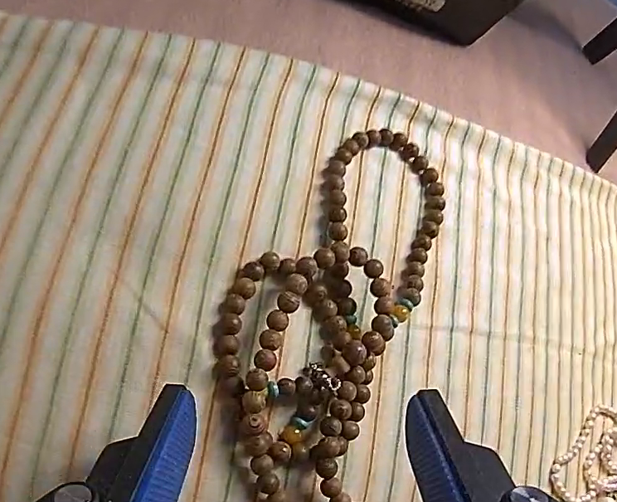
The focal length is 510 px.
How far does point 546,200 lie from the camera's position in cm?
23.6

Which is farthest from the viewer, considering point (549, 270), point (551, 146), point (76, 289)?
point (551, 146)

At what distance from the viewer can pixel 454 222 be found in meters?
0.206

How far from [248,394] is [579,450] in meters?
0.158

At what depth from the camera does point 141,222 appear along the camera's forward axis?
154mm

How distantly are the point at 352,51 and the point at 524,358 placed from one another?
154 millimetres

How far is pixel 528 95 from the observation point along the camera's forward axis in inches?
10.70

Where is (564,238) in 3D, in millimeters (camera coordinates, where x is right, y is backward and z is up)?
(128, -234, 7)

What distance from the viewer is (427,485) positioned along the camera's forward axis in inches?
3.72

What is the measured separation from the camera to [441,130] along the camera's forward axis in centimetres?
22.0

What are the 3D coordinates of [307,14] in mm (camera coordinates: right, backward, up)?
(0, -218, 109)

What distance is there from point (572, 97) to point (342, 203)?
0.217m

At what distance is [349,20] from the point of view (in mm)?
228

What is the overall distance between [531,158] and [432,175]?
0.071 metres

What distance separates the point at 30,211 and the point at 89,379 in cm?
5.5

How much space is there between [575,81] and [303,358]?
0.283m

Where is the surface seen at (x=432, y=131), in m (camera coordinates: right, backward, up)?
(0.055, -0.218, 0.053)

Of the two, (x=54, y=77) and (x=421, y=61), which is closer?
(x=54, y=77)

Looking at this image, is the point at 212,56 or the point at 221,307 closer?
the point at 221,307

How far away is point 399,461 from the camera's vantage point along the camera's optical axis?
0.533ft

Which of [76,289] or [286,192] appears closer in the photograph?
[76,289]

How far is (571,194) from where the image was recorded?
0.812 feet

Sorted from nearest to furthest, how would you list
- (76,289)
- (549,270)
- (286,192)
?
(76,289) → (286,192) → (549,270)
